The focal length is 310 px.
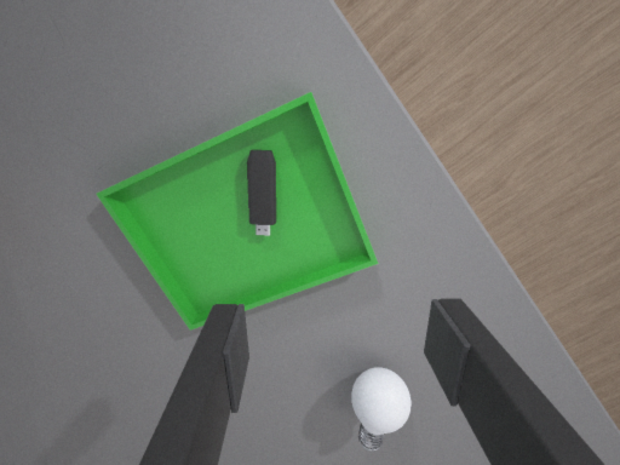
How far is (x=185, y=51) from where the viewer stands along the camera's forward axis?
145 mm

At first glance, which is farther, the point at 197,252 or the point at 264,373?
the point at 264,373

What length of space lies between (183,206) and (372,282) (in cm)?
11.9

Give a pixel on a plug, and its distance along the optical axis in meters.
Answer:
[262,190], 0.157 meters

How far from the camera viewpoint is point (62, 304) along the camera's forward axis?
0.659 ft

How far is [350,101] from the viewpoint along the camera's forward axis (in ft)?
0.494

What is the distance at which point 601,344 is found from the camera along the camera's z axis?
1157 millimetres

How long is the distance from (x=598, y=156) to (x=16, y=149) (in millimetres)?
1272

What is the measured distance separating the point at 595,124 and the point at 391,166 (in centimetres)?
108.9

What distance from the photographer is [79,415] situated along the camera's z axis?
0.239 meters

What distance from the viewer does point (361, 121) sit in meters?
0.154

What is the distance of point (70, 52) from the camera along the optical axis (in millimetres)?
147

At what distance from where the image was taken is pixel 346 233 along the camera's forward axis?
0.567 ft

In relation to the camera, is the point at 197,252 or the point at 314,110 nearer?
the point at 314,110

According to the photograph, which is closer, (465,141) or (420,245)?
(420,245)

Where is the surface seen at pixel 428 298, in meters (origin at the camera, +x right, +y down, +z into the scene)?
(0.073, 0.041, 0.190)

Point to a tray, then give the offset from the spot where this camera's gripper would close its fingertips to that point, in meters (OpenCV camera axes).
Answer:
(216,230), offset (-0.062, -0.031, 0.079)

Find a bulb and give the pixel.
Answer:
(379, 405)

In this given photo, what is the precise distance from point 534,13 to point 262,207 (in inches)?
40.42

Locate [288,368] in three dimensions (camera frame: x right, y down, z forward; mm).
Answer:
(-15, 95, 215)
